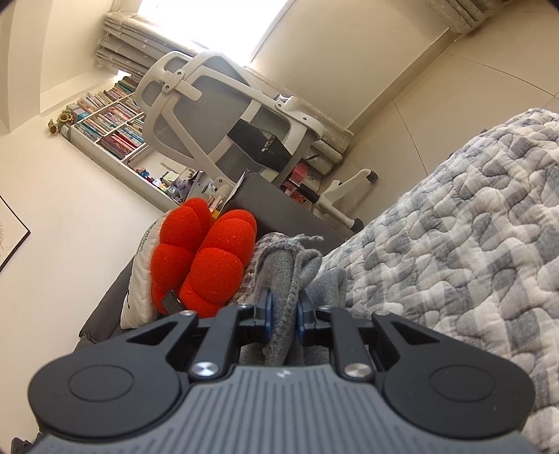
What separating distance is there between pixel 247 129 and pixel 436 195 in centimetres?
89.3

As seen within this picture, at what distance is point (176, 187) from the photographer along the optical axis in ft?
5.04

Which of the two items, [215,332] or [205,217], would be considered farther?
[205,217]

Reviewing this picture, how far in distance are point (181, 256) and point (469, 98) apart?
1.29m

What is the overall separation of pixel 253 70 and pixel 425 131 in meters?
1.45

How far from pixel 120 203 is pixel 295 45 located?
1.68m

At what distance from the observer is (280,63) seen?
1.75 m

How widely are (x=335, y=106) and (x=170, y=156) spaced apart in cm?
143.8

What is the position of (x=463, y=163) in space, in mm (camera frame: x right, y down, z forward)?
(142, -53, 161)

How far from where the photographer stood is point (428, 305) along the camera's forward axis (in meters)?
0.13

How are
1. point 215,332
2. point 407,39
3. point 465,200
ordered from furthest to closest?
1. point 407,39
2. point 465,200
3. point 215,332

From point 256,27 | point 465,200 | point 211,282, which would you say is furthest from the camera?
point 256,27

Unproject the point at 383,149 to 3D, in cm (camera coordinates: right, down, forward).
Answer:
(57.9, -46.4, 134.3)

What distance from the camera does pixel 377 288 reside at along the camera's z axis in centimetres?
18.6

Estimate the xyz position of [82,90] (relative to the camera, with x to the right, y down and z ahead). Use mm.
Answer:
(-1755, -1245, 1518)

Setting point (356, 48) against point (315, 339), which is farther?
point (356, 48)

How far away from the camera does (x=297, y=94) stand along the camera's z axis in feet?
6.18

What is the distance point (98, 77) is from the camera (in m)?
1.70

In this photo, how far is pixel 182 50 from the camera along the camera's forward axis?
1.52m

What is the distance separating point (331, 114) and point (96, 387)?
216.0cm

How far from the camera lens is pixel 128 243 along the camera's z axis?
125.6 centimetres

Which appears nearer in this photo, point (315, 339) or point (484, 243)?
point (315, 339)

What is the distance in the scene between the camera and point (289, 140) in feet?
3.26
